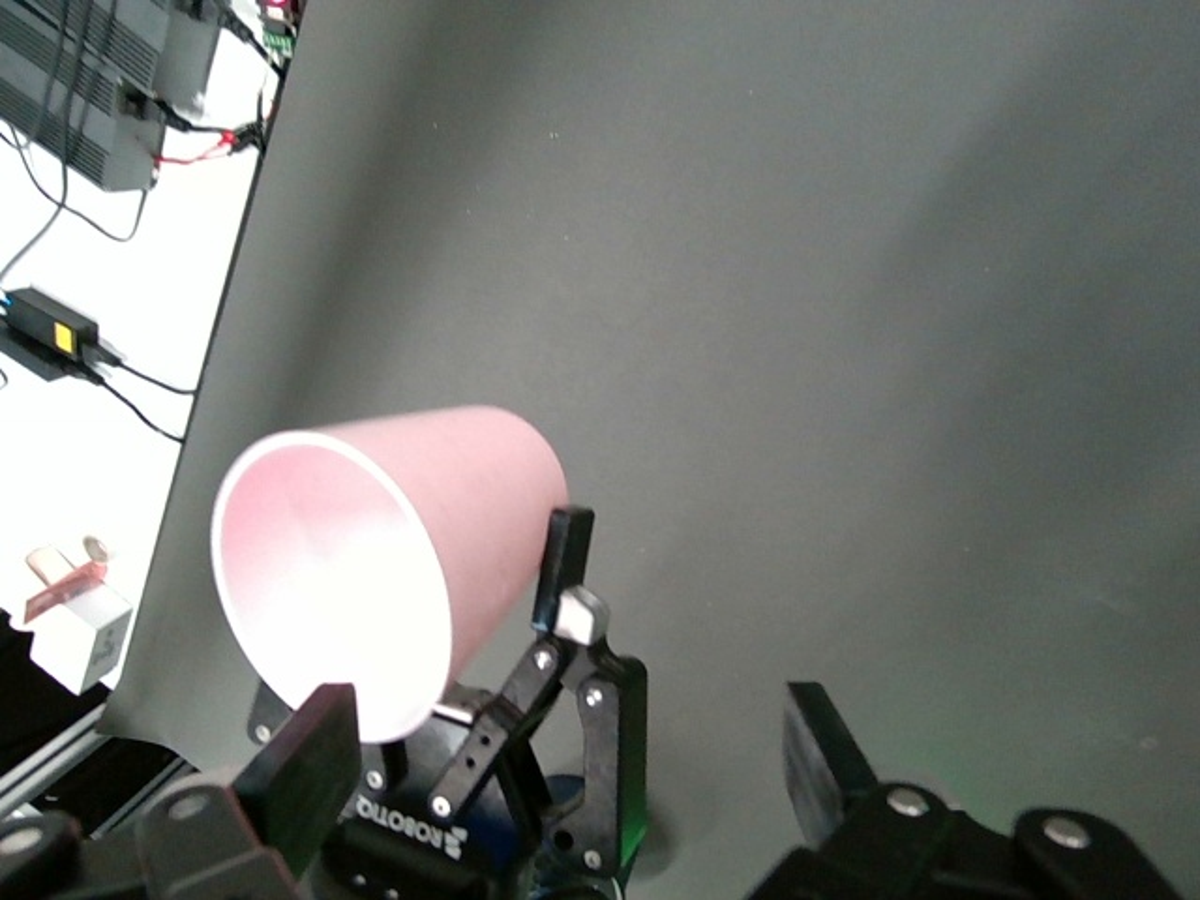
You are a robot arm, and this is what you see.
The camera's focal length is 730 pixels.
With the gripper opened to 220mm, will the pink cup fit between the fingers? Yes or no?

Yes.

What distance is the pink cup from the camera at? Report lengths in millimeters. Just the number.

251

